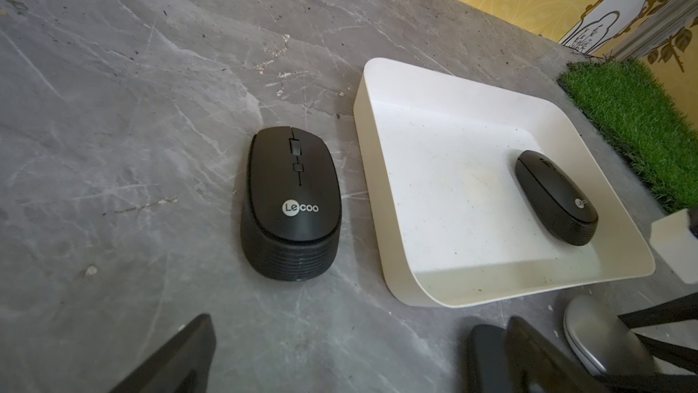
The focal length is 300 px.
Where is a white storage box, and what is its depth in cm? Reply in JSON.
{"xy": [467, 248], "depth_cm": 24.3}
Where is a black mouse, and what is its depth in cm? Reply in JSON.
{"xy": [564, 210], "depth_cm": 27.6}
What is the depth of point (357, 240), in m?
0.206
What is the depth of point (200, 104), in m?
0.210
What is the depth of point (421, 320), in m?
0.195
